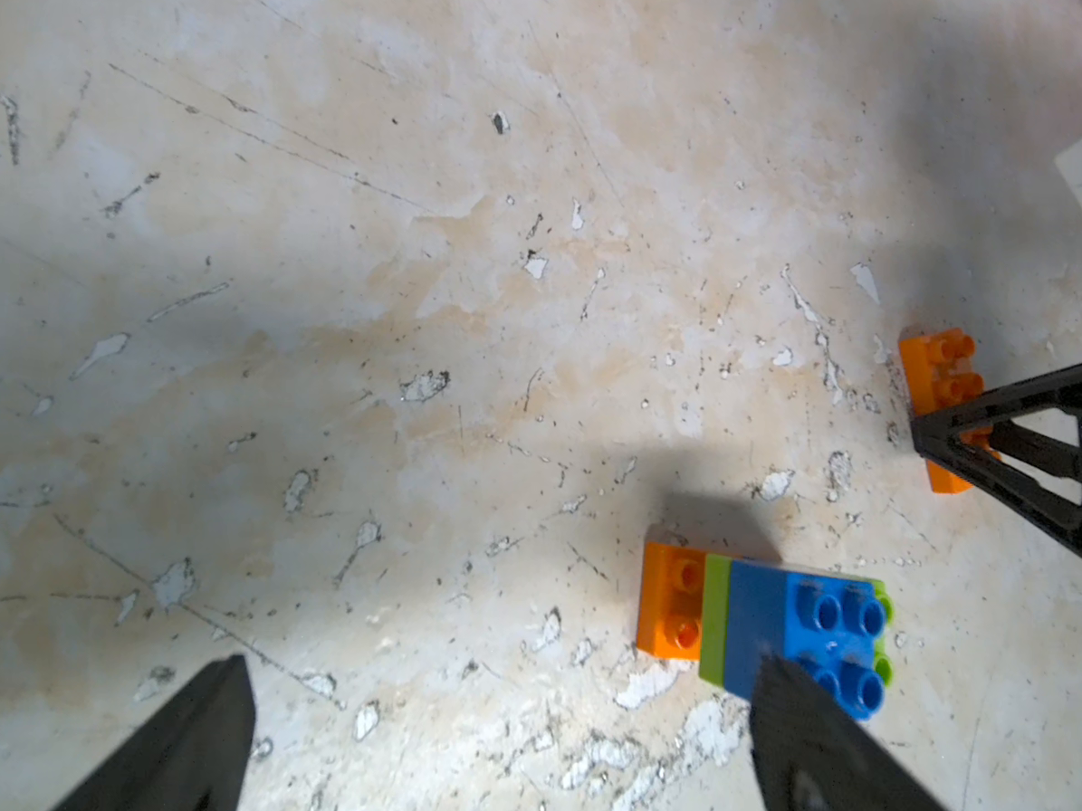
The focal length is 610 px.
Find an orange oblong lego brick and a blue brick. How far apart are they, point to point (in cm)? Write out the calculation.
Orange oblong lego brick: pixel (670, 601), depth ≈ 19.1 cm
Blue brick: pixel (803, 616), depth ≈ 14.7 cm
Offset in the image plane ≈ 2.5 cm
Depth offset = 19.1 - 14.7 = 4.4 cm
Distance = √(offset in the image plane² + depth offset²) = √(2.5² + 4.4²) = 5.1 cm
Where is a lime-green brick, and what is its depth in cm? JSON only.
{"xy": [713, 657], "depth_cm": 16.6}
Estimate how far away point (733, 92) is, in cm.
24.9
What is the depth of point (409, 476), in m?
0.17
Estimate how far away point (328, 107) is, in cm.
17.9
